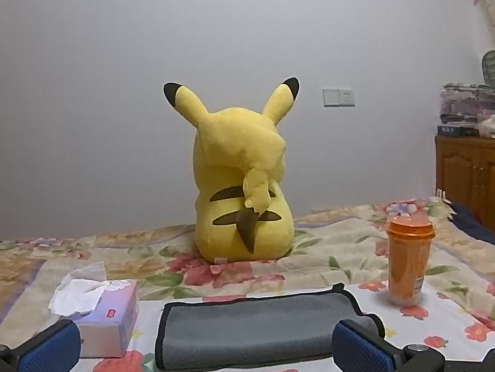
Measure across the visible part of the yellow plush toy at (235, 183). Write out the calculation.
Real span ≈ 34.5 cm
Opposite edges: (232, 107), (239, 260)
Span in the image = sqrt((239 - 232)^2 + (260 - 107)^2) = 153 px
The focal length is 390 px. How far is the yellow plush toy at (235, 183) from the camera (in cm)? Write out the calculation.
Distance from the camera = focal length * real span / span in the image = 390 * 34.5 / 153 = 87.9 cm
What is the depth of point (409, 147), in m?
1.86
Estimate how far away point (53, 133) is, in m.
1.75
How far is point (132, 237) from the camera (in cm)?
112.6
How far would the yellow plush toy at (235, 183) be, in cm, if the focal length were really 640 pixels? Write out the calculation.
Distance from the camera = focal length * real span / span in the image = 640 * 34.5 / 153 = 144.3 cm
